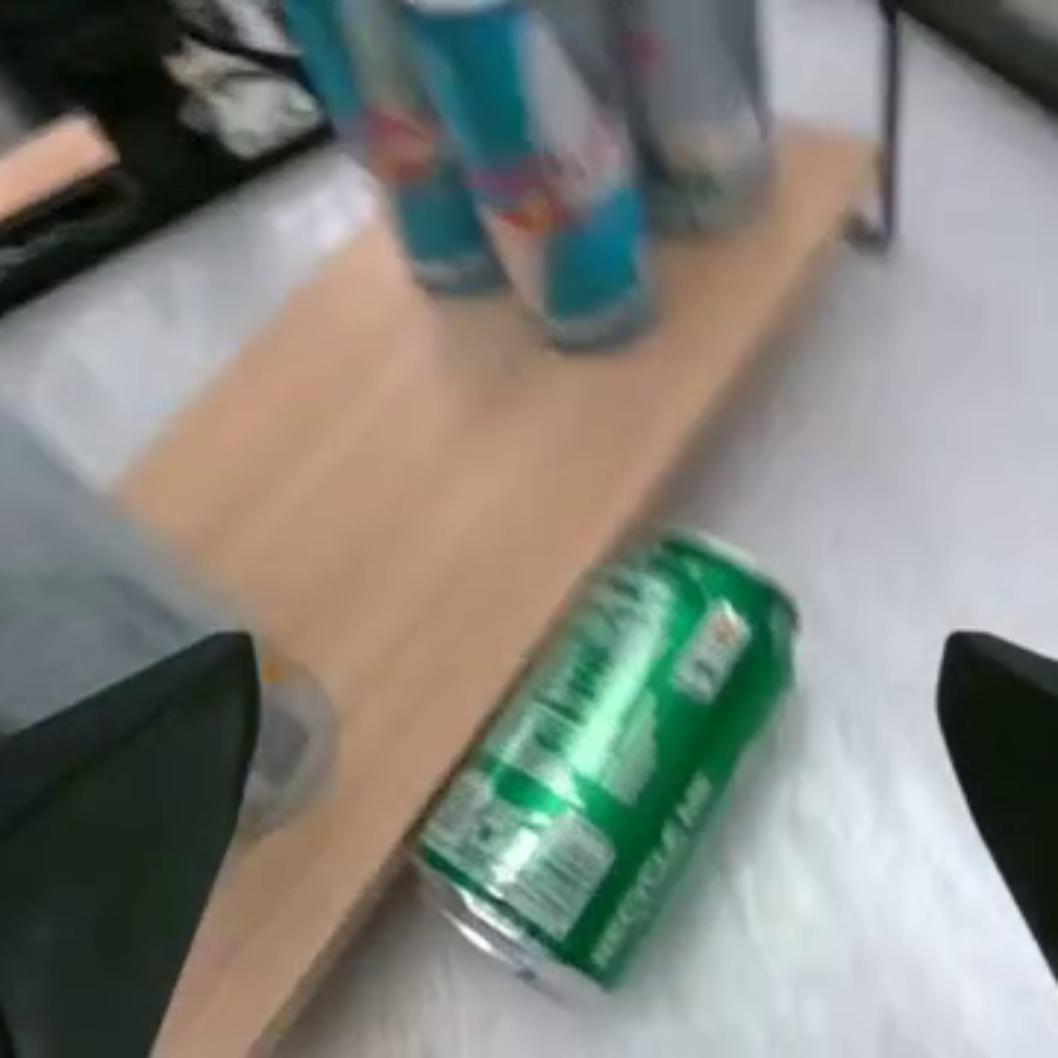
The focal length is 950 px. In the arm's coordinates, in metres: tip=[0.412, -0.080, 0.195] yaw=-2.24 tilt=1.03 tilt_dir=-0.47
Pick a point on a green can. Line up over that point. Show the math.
Green can: at (574, 806)
Going straight down, the gripper lands at: (766, 998)
Offset right in the image ≈ -0.034 m
Offset up in the image ≈ 0.034 m
Image right, in the arm's axes = (cos(yaw), sin(yaw)) = (cos(-2.24), sin(-2.24)) = (-0.620, -0.784)
Image up, in the arm's axes = (-sin(yaw), cos(yaw)) = (0.784, -0.620)
Move = offset right × image right + offset up × image up = -0.034 × (-0.620, -0.784) + 0.034 × (0.784, -0.620) = (0.048, 0.006) m
Goal = tip + move = (0.412, -0.080) + (0.048, 0.006) = (0.460, -0.074) m
Distance to move = √(0.048² + 0.006²) = 0.048 m
Lined up already (within 0.02 m)? 0.048 ≥ 0.02, so no
